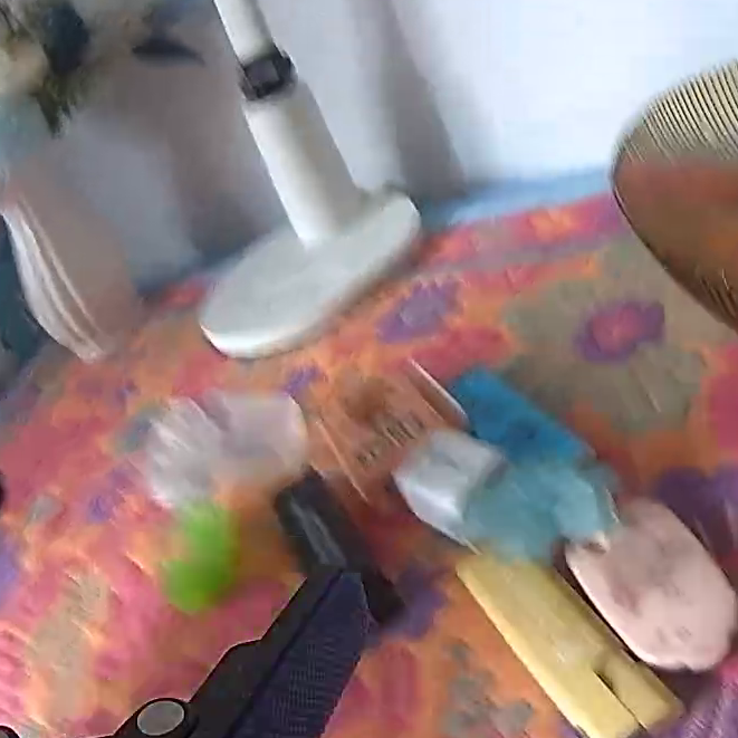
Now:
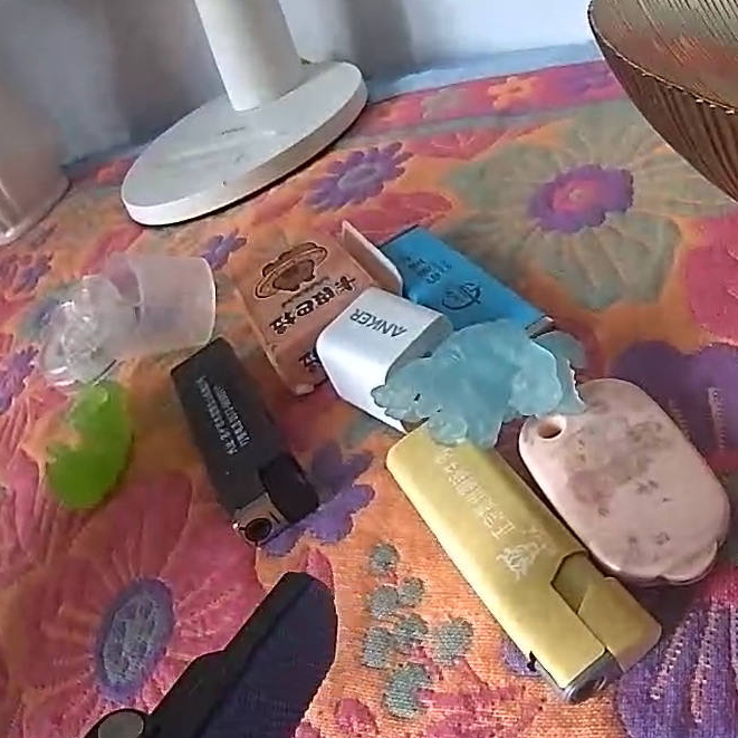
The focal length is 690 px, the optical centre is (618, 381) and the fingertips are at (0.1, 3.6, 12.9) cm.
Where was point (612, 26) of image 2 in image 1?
[633, 176]
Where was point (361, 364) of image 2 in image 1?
[435, 494]
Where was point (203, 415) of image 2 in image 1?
[300, 535]
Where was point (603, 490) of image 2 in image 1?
[636, 595]
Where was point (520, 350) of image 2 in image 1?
[567, 482]
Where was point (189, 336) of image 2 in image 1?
[282, 466]
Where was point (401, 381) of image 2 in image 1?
[469, 509]
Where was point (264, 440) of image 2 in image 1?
[354, 556]
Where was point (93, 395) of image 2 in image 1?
[194, 513]
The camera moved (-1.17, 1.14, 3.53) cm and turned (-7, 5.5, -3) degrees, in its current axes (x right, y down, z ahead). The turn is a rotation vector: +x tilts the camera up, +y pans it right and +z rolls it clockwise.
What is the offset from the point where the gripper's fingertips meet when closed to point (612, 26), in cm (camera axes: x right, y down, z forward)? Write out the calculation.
In image 1: (633, 176)
Lens distortion: too large to triangulate
Estimated depth ≈ 21.0 cm
Right of the camera ≈ -0.2 cm
Down from the camera ≈ -12.0 cm
Offset = (right, down, depth) - fingertips = (-0.2, -12.0, 21.0) - (0.1, 3.6, 12.9) = (-0.3, -15.6, 8.1) cm
If I closed now, would that point be between the fingertips? no
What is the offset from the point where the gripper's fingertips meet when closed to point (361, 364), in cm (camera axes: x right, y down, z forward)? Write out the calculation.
In image 1: (435, 494)
Lens distortion: too large to triangulate
Estimated depth ≈ 16.7 cm
Right of the camera ≈ -6.6 cm
Down from the camera ≈ -0.4 cm
Offset = (right, down, depth) - fingertips = (-6.6, -0.4, 16.7) - (0.1, 3.6, 12.9) = (-6.7, -4.0, 3.8) cm
If I closed now, would that point be between the fingertips? no
